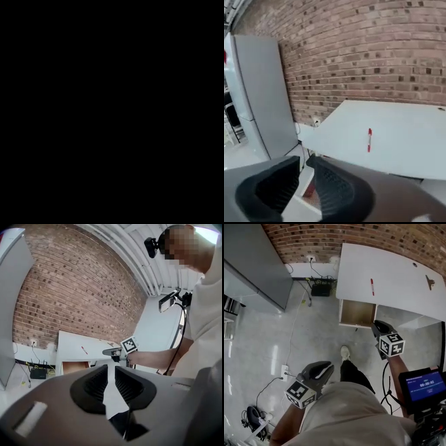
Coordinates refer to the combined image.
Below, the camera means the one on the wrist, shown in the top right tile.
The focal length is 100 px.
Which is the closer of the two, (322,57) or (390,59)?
(390,59)

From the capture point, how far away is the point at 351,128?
52.1 centimetres

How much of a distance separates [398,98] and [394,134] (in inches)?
17.23

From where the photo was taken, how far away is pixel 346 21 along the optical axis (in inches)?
26.94

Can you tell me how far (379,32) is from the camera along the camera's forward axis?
25.47 inches

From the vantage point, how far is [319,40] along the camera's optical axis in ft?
2.724

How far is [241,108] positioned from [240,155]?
3.328ft

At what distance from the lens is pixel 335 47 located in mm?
812

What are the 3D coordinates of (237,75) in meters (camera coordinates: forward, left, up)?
(0.597, 0.826, 0.315)

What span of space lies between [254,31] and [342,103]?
187.8 centimetres

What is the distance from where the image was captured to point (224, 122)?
116.6 centimetres

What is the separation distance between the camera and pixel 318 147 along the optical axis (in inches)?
15.68

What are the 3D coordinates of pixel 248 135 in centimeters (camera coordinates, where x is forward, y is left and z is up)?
(98.3, 107.2, -33.8)

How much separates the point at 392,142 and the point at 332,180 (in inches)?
16.28

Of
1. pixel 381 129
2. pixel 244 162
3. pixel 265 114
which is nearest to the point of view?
pixel 381 129

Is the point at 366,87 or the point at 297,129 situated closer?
the point at 366,87

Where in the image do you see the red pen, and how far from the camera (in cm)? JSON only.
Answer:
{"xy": [370, 137], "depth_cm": 45.3}

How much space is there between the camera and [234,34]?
1.336 metres
